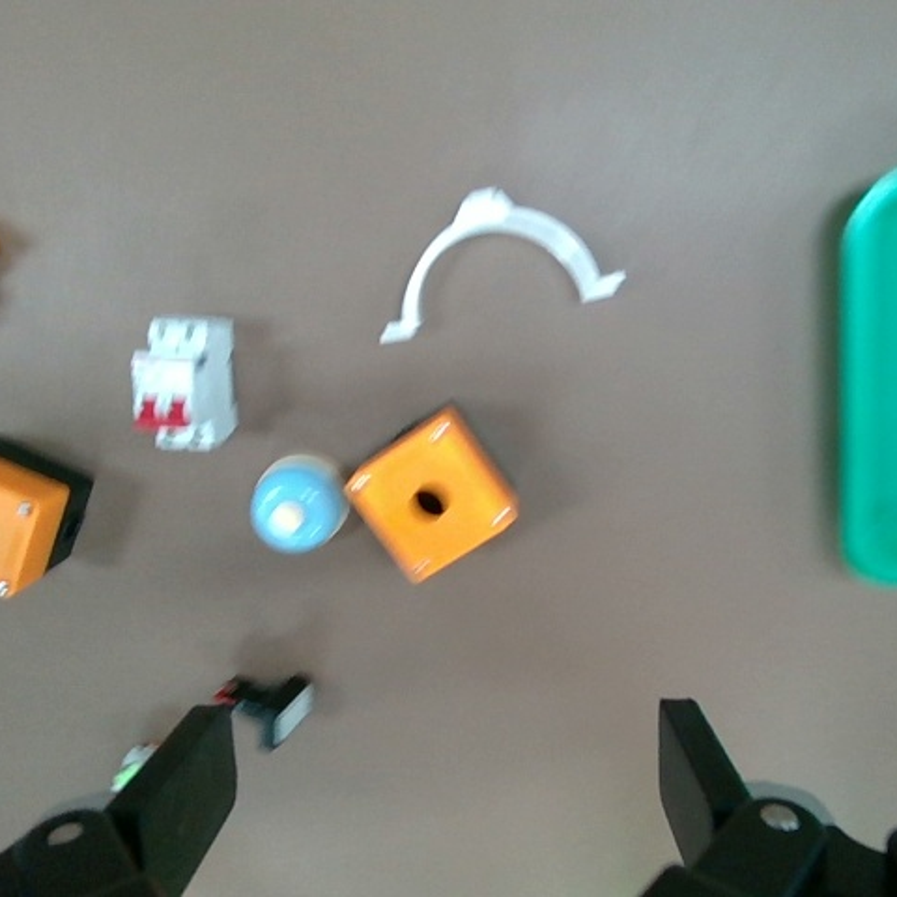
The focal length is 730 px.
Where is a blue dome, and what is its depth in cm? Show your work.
Location: (299, 505)
Endpoints: (299, 456), (299, 552)
Span in pixels = 552 - 456 = 96 px
Actual span ≈ 6.3 cm
Distance = focal length × actual span / span in pixels = 730 × 6.3 / 96 = 47.9 cm
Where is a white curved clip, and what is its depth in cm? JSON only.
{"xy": [486, 210], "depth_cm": 44.0}
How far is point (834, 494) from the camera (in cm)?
49.0
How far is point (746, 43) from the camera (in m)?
0.423
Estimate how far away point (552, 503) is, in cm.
50.0
